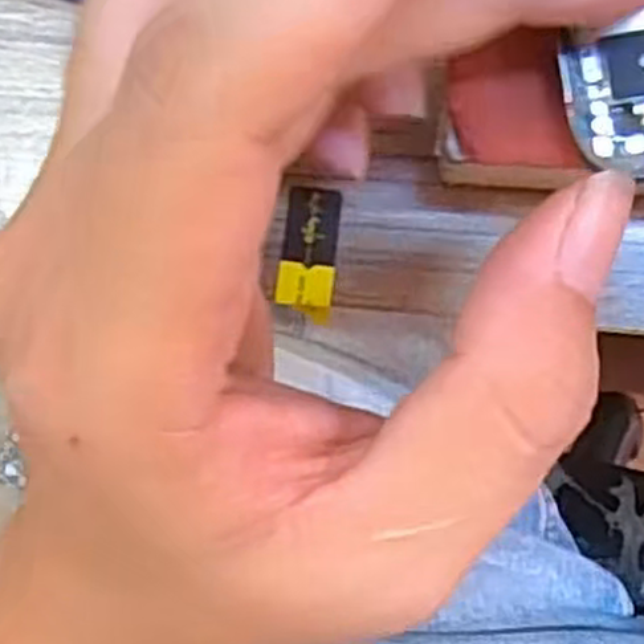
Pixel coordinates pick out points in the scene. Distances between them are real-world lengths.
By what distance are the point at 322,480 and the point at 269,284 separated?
0.067m

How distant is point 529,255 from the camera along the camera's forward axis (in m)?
0.142

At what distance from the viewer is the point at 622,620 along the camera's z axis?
406 millimetres

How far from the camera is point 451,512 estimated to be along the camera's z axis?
145 mm

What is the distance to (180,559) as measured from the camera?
146 millimetres

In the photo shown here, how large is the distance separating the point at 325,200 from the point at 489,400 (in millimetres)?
82

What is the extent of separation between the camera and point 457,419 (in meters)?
0.143

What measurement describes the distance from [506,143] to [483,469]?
57 mm

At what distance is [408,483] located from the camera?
0.147 m

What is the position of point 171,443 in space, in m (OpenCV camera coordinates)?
(-0.020, 0.016, 0.134)

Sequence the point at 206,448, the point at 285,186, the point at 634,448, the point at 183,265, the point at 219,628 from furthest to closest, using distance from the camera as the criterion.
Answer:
the point at 634,448, the point at 285,186, the point at 219,628, the point at 206,448, the point at 183,265

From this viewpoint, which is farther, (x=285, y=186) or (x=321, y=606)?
(x=285, y=186)

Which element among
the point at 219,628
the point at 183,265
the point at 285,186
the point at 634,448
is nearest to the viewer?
the point at 183,265

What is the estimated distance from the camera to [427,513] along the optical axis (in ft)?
0.477

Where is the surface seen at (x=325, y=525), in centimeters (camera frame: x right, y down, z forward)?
(0.0, 3.0, 15.0)

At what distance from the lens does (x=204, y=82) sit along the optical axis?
0.350ft

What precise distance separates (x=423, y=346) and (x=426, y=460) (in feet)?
0.903

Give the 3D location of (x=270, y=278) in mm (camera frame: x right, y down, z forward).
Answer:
(-11, -9, 210)

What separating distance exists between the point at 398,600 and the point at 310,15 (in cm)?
8.9

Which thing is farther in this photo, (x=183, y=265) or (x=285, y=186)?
(x=285, y=186)

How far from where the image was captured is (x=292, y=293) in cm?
21.1
